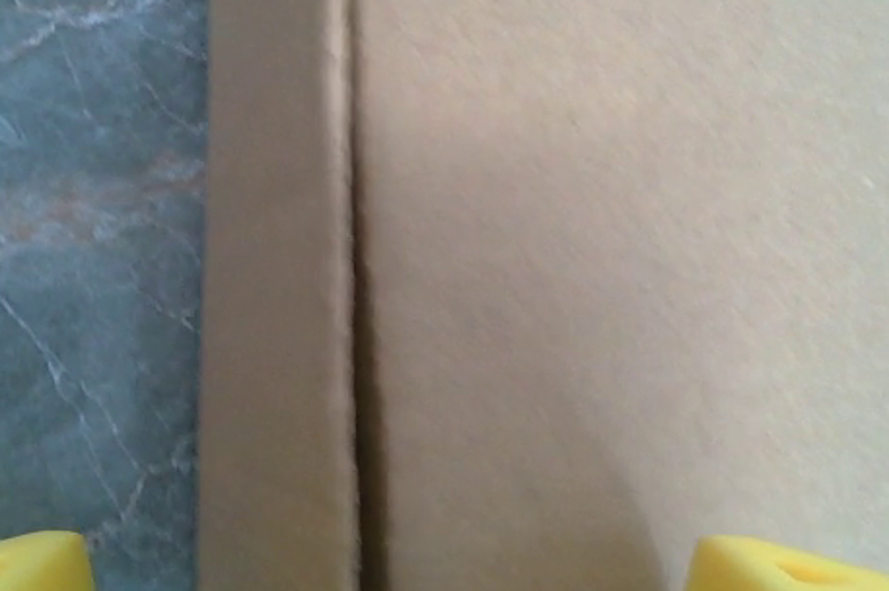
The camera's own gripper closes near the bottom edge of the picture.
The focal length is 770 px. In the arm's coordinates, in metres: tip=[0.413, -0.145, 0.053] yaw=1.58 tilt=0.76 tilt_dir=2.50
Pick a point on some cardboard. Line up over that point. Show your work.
Cardboard: pixel (609, 236)
Where the gripper would land: (387, 570)
Gap right in the image ≈ 0.024 m
Gap up in the image ≈ 0.041 m
Image right, in the arm's axes = (cos(yaw), sin(yaw)) = (cos(1.58), sin(1.58)) = (-0.009, 1.000)
Image up, in the arm's axes = (-sin(yaw), cos(yaw)) = (-1.000, -0.009)
Move = gap right × image right + gap up × image up = 0.024 × (-0.009, 1.000) + 0.041 × (-1.000, -0.009) = (-0.041, 0.024) m
Goal = tip + move = (0.413, -0.145) + (-0.041, 0.024) = (0.372, -0.121) m
Distance to move = √((-0.041)² + 0.024²) = 0.048 m
Already lined up (within 0.02 m)? 0.048 ≥ 0.02, so no
